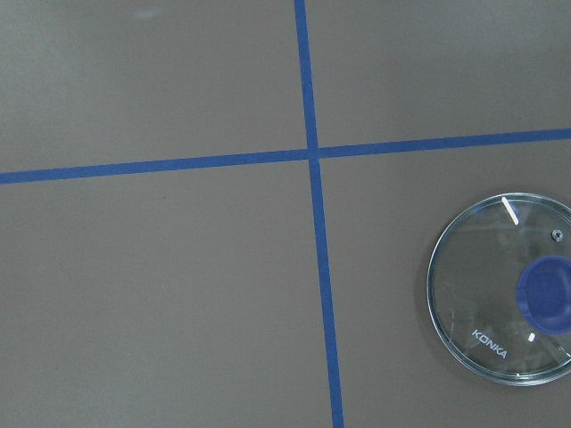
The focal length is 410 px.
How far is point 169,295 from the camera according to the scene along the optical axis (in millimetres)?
383

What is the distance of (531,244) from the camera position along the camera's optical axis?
0.393 metres

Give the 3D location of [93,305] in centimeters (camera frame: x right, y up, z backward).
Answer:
(-17.7, -8.3, -38.1)

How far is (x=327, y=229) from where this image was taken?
39.0cm

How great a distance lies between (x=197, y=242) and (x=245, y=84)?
15.6 centimetres

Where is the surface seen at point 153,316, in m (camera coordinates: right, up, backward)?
(-0.121, -0.093, -0.382)

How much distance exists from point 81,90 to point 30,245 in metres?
0.152

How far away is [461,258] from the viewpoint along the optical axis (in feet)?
1.280

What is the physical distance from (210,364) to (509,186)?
0.329 metres

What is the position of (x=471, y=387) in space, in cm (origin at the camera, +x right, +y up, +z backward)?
(17.4, -16.1, -38.7)

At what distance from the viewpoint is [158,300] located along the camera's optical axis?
38.3cm

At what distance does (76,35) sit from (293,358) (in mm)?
367

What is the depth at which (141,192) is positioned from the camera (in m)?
0.387

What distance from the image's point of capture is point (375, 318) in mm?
387

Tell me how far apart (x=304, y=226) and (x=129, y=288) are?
0.563 ft

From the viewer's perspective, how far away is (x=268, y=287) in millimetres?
386

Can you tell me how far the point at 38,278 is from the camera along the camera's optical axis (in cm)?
38.0

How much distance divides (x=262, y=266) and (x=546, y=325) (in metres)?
0.244
